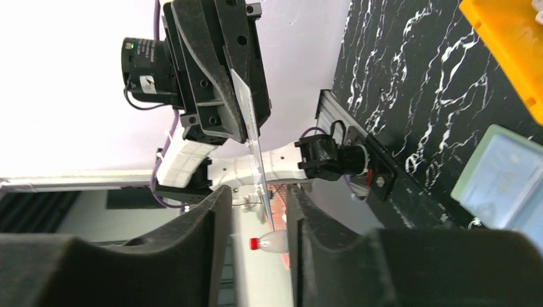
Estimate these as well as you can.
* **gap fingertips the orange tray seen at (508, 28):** 281 mm.
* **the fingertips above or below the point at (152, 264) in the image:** Above.
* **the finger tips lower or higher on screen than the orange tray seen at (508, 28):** Lower.
